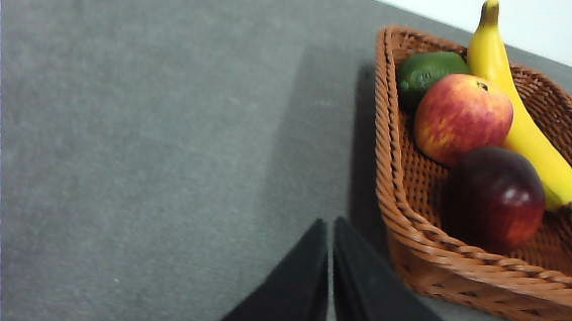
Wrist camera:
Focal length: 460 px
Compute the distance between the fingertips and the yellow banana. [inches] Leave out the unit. 12.0
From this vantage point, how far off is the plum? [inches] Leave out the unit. 10.8
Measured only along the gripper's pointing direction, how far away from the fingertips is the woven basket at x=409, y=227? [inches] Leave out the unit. 3.3
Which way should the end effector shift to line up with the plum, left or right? right
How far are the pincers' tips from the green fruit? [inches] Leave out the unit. 11.4
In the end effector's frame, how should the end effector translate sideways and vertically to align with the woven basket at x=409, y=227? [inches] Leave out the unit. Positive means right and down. 1.4, 2.1
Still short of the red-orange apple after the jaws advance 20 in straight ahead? No.
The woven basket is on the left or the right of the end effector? right
